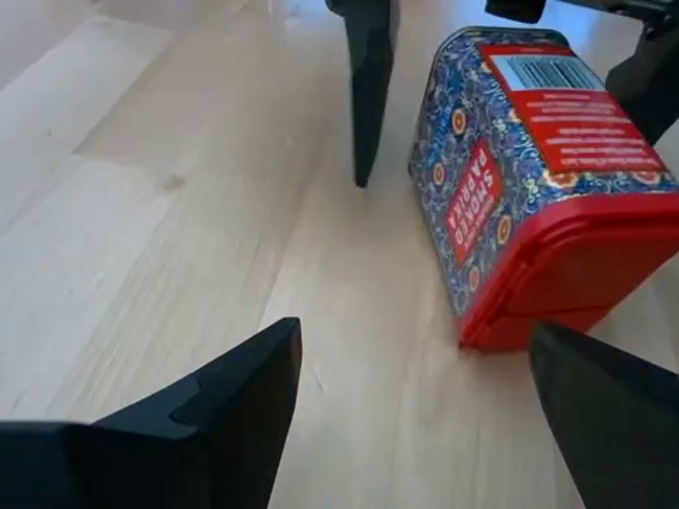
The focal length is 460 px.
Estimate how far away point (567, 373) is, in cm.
8.7
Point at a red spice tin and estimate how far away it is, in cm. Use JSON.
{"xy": [542, 168], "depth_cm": 10.7}
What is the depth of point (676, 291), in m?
0.177
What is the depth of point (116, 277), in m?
0.150
